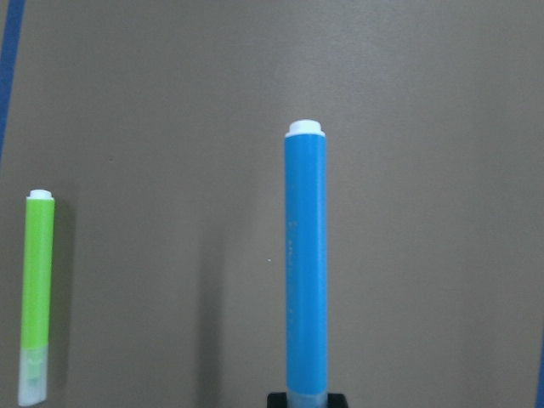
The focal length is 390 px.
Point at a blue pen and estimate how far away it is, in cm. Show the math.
Location: (304, 139)
Endpoints: (286, 264), (325, 263)
Size in pixels = sqrt((325 - 286)^2 + (264 - 263)^2) = 39 px
True size ≈ 1.4 cm
Distance = focal length * true size / size in pixels = 390 * 1.4 / 39 = 14.0 cm
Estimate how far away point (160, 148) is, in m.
0.262
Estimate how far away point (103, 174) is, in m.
0.258
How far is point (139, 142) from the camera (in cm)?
26.1
